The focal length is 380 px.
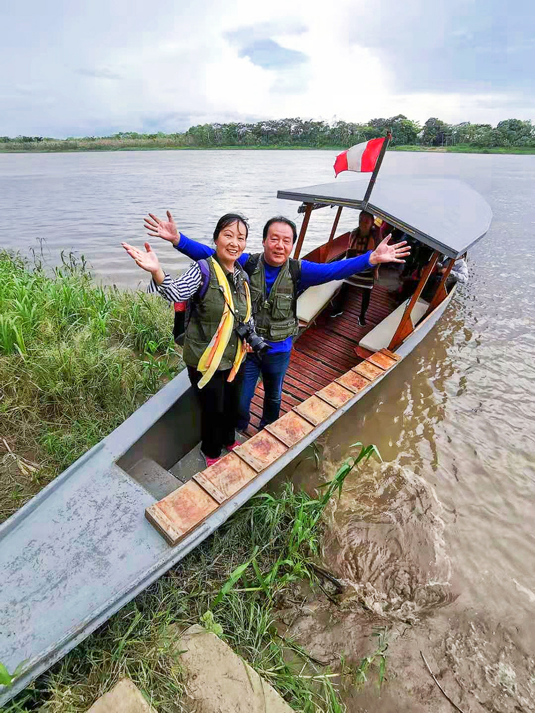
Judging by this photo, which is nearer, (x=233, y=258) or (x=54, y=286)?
(x=233, y=258)

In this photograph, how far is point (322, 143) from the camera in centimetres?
5847

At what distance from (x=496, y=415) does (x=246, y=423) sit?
10.7ft

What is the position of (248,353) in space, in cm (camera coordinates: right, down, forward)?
(-14, -2, 272)

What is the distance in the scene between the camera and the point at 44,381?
3.55 meters

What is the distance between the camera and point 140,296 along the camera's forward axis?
222 inches

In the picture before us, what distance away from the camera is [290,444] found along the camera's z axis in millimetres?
2740

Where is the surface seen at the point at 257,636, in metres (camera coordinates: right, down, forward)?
(-0.06, 1.61, 2.17)

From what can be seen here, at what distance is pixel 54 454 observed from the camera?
313 cm

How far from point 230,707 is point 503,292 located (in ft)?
29.6

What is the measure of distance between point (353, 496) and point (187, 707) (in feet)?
7.00

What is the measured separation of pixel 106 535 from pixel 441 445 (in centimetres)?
350

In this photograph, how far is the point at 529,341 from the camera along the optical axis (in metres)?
6.26

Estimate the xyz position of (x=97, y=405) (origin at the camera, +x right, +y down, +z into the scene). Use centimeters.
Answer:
(-165, 47, 364)

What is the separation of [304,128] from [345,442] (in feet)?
220

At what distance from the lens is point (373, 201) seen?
415 centimetres

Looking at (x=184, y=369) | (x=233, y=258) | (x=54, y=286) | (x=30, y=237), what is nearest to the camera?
(x=233, y=258)

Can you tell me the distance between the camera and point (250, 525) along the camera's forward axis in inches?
109

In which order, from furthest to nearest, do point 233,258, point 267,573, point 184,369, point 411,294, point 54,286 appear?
1. point 411,294
2. point 54,286
3. point 184,369
4. point 267,573
5. point 233,258

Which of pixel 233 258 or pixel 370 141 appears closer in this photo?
pixel 233 258

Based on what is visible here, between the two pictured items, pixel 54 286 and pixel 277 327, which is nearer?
pixel 277 327

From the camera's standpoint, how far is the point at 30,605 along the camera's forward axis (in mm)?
1805

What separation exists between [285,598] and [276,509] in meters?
0.56
